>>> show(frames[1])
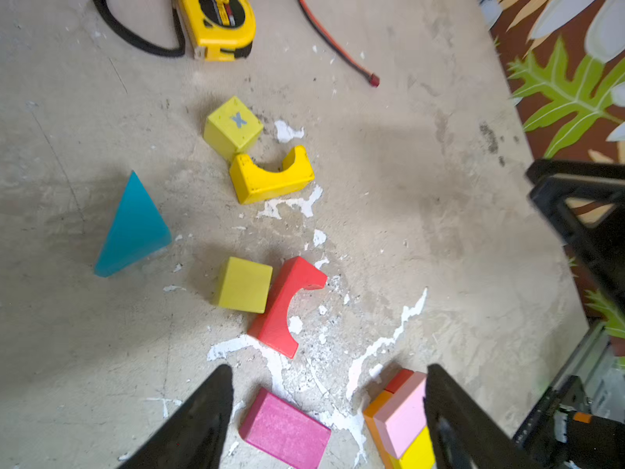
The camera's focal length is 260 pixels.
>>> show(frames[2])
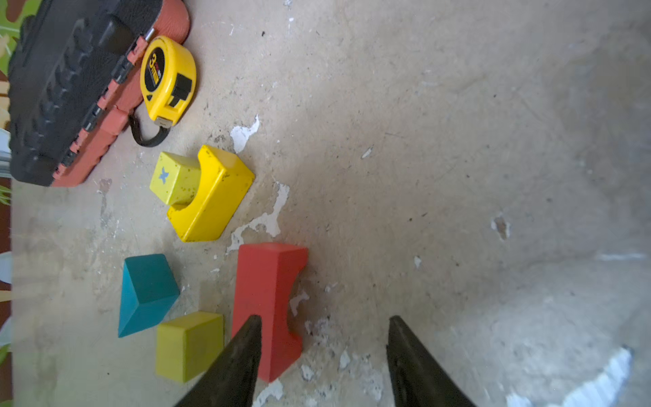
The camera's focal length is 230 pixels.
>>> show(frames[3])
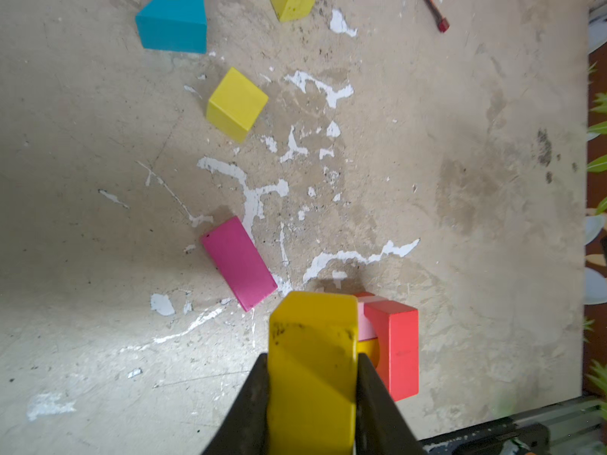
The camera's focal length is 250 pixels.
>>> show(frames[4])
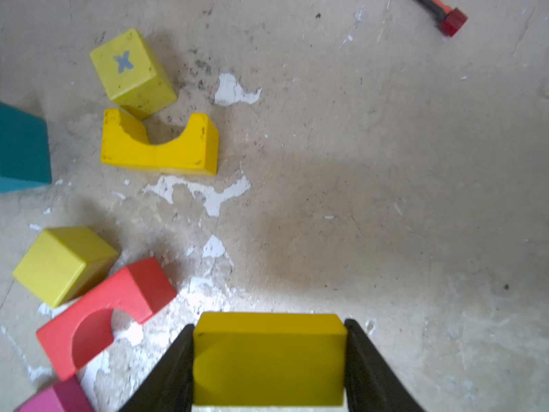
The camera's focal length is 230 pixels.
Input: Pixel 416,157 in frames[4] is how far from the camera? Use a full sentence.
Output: By my estimate, pixel 416,157 in frames[4] is 0.16 m from the camera.
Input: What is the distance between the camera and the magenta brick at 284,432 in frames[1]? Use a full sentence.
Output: The distance from the camera to the magenta brick at 284,432 in frames[1] is 0.18 m.
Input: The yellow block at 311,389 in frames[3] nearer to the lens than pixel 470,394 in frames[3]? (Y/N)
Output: Y
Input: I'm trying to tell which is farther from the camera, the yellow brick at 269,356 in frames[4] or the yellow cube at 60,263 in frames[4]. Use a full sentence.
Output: Between the yellow brick at 269,356 in frames[4] and the yellow cube at 60,263 in frames[4], the greater distance from the camera belongs to the yellow cube.
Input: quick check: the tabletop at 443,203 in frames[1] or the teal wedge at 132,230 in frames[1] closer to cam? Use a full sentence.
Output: Comparing the tabletop at 443,203 in frames[1] and the teal wedge at 132,230 in frames[1], the smaller distance from the camera belongs to the teal wedge.
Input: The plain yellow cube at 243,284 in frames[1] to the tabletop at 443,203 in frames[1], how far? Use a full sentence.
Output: The Euclidean distance from the plain yellow cube at 243,284 in frames[1] to the tabletop at 443,203 in frames[1] measures 0.28 m.
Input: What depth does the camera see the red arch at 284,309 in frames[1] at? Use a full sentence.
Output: The camera is separated from the red arch at 284,309 in frames[1] by 0.18 m.
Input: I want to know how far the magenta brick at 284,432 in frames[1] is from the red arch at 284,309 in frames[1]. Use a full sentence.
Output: Measured in 3D, the distance from the magenta brick at 284,432 in frames[1] to the red arch at 284,309 in frames[1] is 0.08 m.
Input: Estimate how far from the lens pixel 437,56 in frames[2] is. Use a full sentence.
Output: Measured from the camera, pixel 437,56 in frames[2] is 0.12 m away.
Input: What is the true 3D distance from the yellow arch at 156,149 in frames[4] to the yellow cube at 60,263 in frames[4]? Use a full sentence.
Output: The yellow arch at 156,149 in frames[4] and the yellow cube at 60,263 in frames[4] are 0.08 m apart.
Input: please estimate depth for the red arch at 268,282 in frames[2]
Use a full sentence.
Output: The camera is separated from the red arch at 268,282 in frames[2] by 0.12 m.
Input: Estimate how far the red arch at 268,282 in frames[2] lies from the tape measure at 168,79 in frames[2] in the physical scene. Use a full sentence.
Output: The red arch at 268,282 in frames[2] lies at a distance from the tape measure at 168,79 in frames[2] of about 0.17 m.
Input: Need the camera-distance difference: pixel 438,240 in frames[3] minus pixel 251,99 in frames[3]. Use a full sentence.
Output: From the camera, pixel 438,240 in frames[3] is more distant than pixel 251,99 in frames[3] by 0.11 m.
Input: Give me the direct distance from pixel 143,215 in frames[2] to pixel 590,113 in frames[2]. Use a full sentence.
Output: distance from pixel 143,215 in frames[2] to pixel 590,113 in frames[2] is roughly 0.32 m
